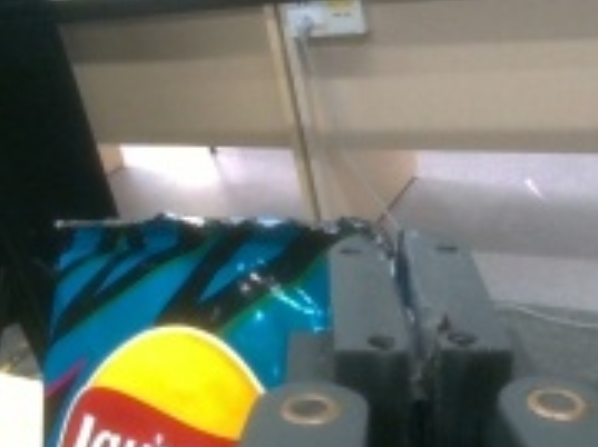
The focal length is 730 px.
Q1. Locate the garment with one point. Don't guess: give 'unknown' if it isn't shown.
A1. unknown

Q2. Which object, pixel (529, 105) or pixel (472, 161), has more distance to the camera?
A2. pixel (472, 161)

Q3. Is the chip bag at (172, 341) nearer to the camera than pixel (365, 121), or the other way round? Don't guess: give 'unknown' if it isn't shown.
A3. the chip bag at (172, 341)

